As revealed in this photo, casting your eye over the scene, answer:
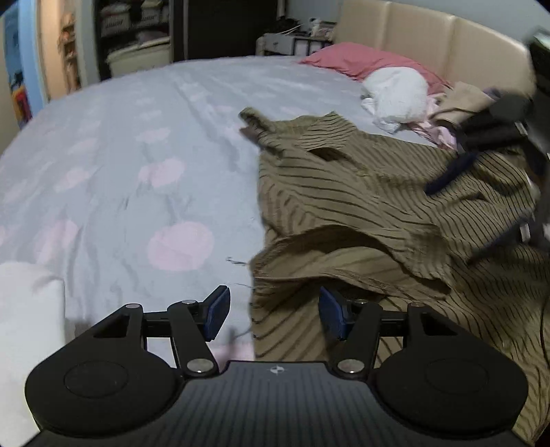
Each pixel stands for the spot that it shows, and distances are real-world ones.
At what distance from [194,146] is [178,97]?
339 mm

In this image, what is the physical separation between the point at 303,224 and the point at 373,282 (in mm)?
94

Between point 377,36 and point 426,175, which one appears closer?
point 426,175

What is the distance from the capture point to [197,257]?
0.235 metres

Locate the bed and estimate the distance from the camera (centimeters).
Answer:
[144,144], 39.4 centimeters

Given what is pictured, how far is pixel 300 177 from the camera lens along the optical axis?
0.297 m

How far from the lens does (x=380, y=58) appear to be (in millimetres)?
959

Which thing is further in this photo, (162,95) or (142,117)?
(162,95)

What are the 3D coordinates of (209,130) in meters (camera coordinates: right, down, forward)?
(-0.128, -0.188, 0.443)

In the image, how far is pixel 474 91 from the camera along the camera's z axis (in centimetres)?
45.0

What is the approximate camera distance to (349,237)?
0.698 feet

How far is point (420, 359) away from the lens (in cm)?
5.6

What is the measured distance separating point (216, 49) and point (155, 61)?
0.560 metres

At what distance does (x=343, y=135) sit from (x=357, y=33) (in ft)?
4.942

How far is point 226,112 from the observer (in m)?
0.518

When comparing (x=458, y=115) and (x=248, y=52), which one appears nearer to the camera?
(x=458, y=115)

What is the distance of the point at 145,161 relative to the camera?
0.353 meters

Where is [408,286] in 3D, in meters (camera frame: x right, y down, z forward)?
(0.114, 0.049, 0.201)
